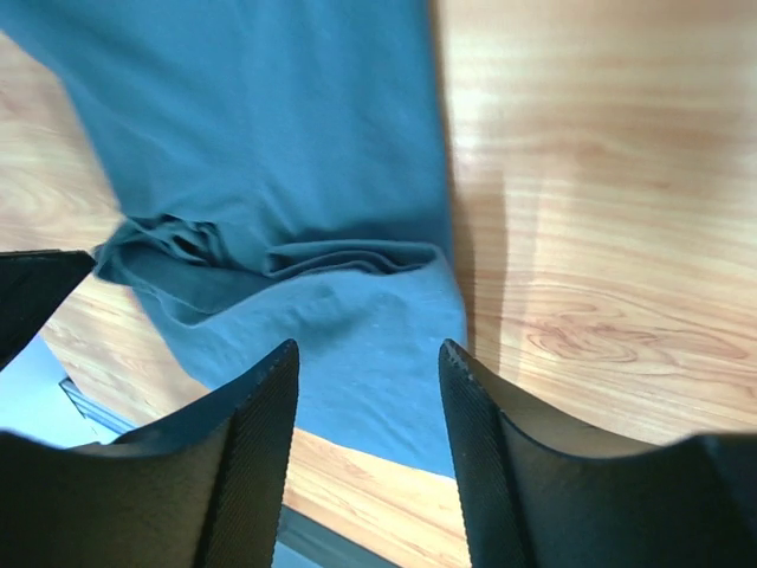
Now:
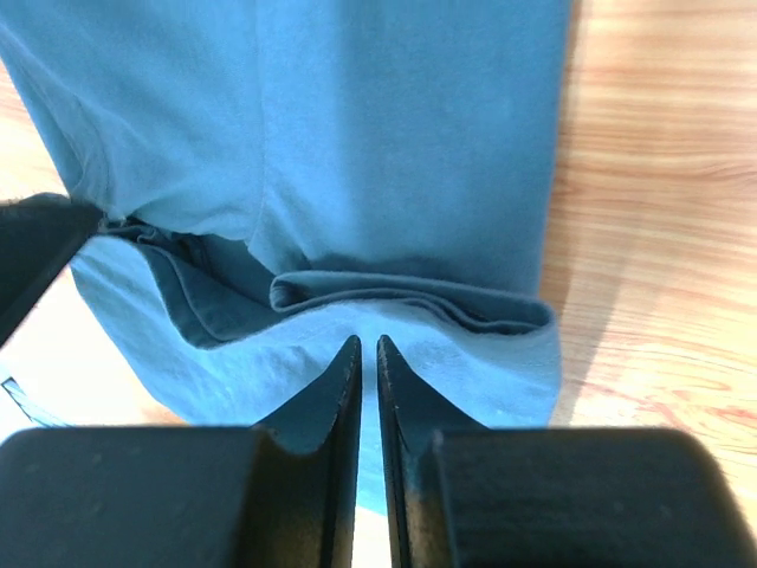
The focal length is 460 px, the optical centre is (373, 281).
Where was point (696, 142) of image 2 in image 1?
[527, 127]
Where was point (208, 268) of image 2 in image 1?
[224, 251]
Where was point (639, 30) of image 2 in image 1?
[477, 57]
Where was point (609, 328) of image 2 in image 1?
[509, 269]
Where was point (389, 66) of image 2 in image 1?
[328, 91]
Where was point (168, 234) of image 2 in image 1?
[192, 225]
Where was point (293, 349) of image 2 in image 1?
[291, 314]
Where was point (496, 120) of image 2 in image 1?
[400, 121]
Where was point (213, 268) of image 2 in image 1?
[228, 251]
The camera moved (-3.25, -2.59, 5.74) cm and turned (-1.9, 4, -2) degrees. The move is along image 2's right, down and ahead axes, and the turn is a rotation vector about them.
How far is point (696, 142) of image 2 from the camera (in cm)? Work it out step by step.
Same point in image 1: (527, 127)
Lens distortion: small
Without the rotation = (527, 127) rotated by (1.9, -4, 2) degrees = (499, 118)
Parallax in x = 499 − 696 = -197 px
Pixels from centre = 499 − 373 = 126 px
Depth = (focal length × move right − pixels from centre × move ahead) ÷ parallax = (460 × (-3.25) − 126 × 5.74) ÷ (-197) = (-1495 − 723.24) ÷ (-197) = -2218.24 ÷ (-197) = 11.3 cm
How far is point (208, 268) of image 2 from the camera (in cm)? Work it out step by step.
Same point in image 1: (224, 251)
Lens distortion: small
Without the rotation = (224, 251) rotated by (1.9, -4, 2) degrees = (189, 229)
Parallax in y = 229 − 268 = -39 px
Pixels from centre = 229 − 281 = -52 px
Depth = (focal length × move down − pixels from centre × move ahead) ÷ parallax = (460 × (-2.59) − (-52) × 5.74) ÷ (-39) = (-1191.4 − (-298.48)) ÷ (-39) = -892.92 ÷ (-39) = 22.9 cm
